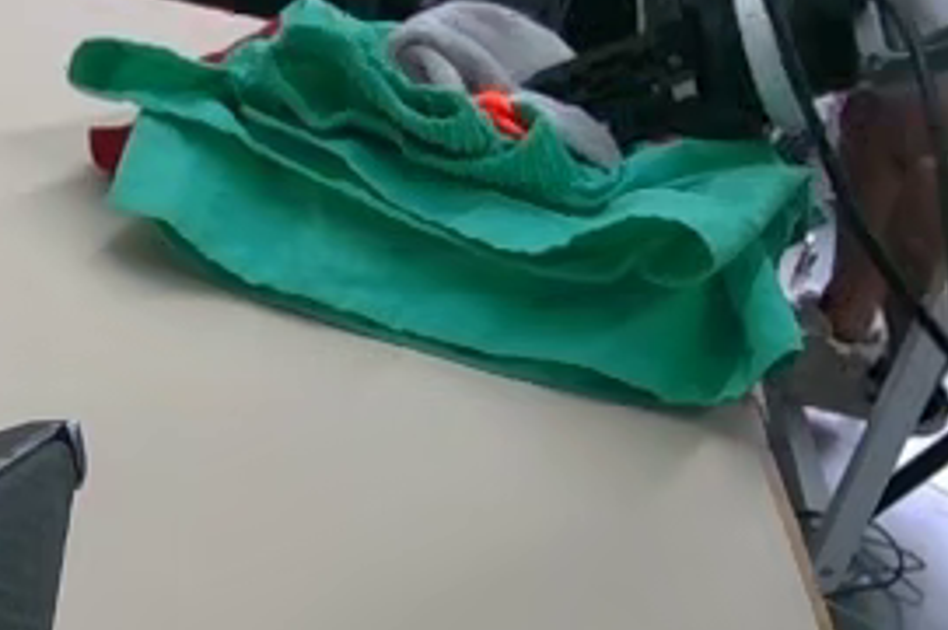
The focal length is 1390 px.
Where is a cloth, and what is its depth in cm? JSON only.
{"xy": [344, 190], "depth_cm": 44.8}
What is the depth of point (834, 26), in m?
0.487
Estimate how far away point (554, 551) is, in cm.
34.9
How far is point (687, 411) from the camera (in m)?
0.428
